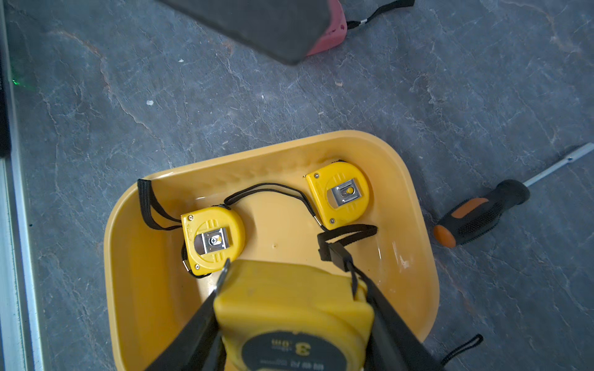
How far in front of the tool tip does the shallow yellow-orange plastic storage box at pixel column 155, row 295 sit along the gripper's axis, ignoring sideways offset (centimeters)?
roughly 5.9 centimeters
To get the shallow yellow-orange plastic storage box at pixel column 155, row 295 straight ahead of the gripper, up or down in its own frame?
down
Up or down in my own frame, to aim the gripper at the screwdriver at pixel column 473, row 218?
down
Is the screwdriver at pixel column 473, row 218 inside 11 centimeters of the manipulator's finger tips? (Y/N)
N
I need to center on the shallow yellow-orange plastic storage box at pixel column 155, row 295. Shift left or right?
left
